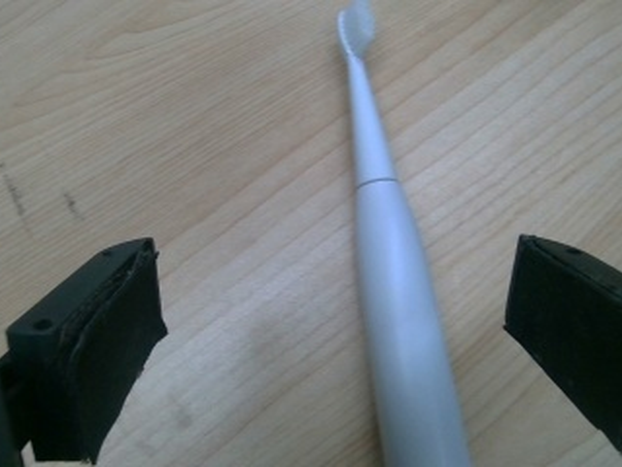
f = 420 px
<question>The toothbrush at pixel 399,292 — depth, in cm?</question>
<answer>13.6 cm</answer>
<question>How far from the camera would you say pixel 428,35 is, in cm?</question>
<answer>18.8 cm</answer>
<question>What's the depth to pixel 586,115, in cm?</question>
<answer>17.3 cm</answer>
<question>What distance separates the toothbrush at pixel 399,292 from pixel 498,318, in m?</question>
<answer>0.044 m</answer>
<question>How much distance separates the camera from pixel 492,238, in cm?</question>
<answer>16.1 cm</answer>
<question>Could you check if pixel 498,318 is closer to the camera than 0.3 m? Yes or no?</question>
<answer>yes</answer>
